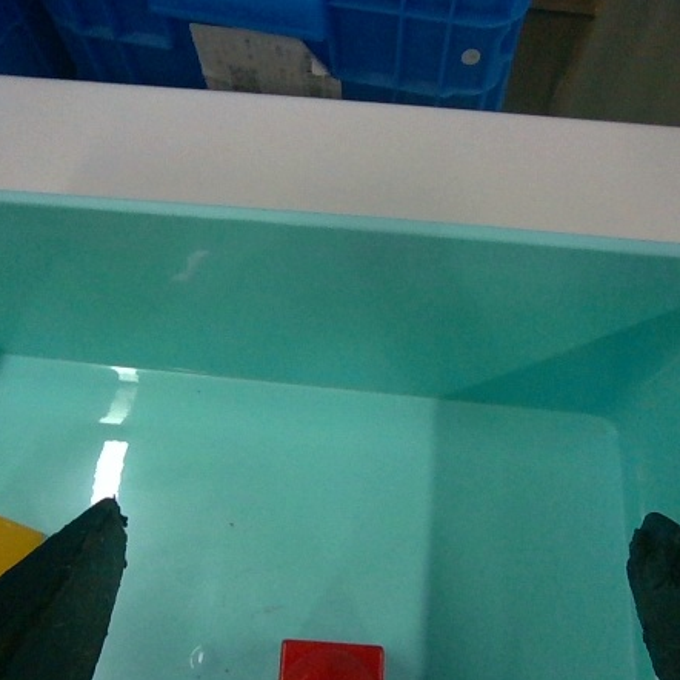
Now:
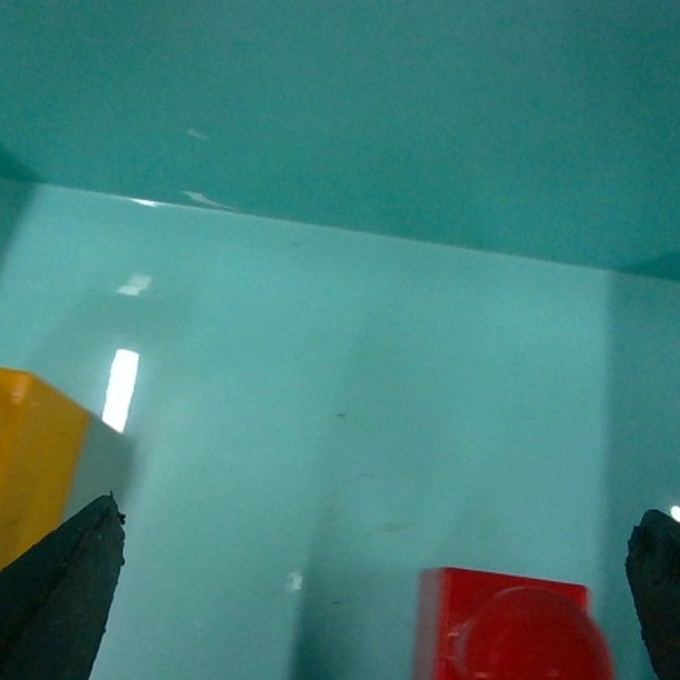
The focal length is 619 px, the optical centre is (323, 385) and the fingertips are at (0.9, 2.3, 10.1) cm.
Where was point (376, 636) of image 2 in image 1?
out of view
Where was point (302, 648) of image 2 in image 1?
out of view
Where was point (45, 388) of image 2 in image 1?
[4, 523]
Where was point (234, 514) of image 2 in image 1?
[152, 607]
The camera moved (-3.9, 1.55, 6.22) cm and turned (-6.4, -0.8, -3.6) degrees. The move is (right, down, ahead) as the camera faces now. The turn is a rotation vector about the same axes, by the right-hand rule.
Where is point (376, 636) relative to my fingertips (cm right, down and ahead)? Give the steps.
Match in image 1: out of view, so can't triangulate
Estimated depth ≈ 16.2 cm
Right of the camera = (x - centre x) · depth / focal length = (376 - 323) · 16.2 / 619 = 1.4 cm
Down from the camera = (y - centre y) · depth / focal length = (636 - 385) · 16.2 / 619 = 6.6 cm
From the fingertips = (right, down, depth) - fingertips = (1.4, 6.6, 16.2) - (0.9, 2.3, 10.1) = (0.5, 4.3, 6.1) cm
Between the fingers? no
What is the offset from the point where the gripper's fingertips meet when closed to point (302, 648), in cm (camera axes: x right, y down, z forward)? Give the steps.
Match in image 1: out of view, so can't triangulate
Estimated depth ≈ 16.1 cm
Right of the camera = (x - centre x) · depth / focal length = (302 - 323) · 16.1 / 619 = -0.5 cm
Down from the camera = (y - centre y) · depth / focal length = (648 - 385) · 16.1 / 619 = 6.8 cm
From the fingertips = (right, down, depth) - fingertips = (-0.5, 6.8, 16.1) - (0.9, 2.3, 10.1) = (-1.4, 4.5, 6.0) cm
Between the fingers? no
